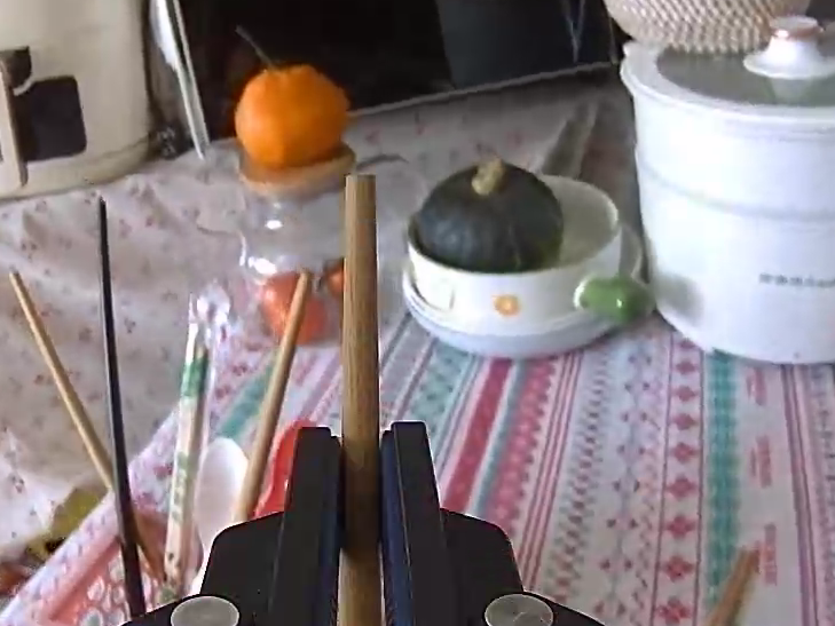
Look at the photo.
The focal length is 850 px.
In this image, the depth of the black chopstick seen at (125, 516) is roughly 0.332 metres.
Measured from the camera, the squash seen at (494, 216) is 0.565 metres away.
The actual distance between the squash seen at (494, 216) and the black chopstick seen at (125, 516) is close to 0.325 metres.
